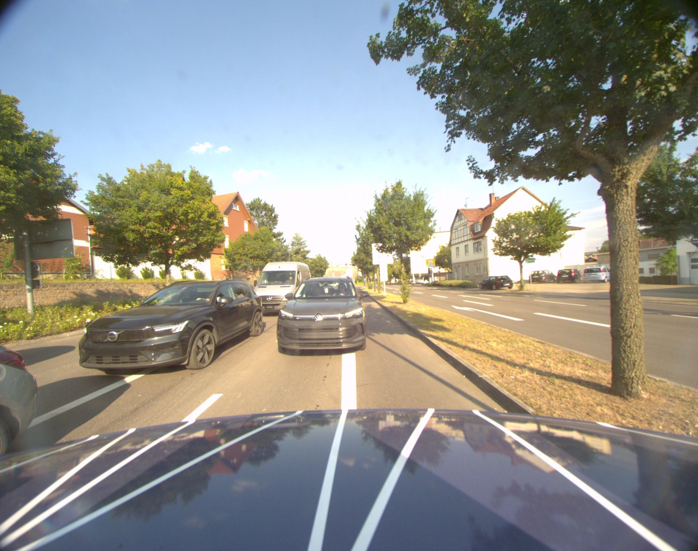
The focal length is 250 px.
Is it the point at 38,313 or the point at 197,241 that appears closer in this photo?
the point at 38,313

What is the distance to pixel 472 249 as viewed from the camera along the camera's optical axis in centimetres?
3689

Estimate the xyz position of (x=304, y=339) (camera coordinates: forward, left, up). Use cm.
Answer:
(483, 84, -122)

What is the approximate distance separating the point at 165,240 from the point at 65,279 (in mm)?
11187

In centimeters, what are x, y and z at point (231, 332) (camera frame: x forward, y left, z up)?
(574, 267, -131)

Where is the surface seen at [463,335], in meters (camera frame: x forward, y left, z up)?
(6.44, -2.91, -1.52)

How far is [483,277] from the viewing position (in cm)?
3447

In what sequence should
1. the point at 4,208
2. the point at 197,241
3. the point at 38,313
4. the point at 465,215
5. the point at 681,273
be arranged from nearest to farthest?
the point at 4,208 < the point at 38,313 < the point at 197,241 < the point at 681,273 < the point at 465,215

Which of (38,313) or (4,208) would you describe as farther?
(38,313)

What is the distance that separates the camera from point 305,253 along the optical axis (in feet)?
165

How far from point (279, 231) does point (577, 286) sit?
3924cm

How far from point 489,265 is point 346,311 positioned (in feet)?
108

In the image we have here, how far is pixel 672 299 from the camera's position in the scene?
13358mm

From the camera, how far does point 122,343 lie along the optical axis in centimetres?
368

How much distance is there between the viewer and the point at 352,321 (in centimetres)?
484

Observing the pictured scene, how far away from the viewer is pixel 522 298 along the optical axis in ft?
57.1

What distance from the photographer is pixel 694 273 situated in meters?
21.6

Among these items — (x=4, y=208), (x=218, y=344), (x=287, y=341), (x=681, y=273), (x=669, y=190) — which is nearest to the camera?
(x=287, y=341)

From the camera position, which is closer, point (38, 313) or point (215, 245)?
point (38, 313)

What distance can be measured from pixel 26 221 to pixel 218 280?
82.6ft

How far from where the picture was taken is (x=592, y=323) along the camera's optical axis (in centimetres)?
822

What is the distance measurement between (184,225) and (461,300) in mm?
19408

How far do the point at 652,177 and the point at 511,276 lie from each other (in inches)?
1393
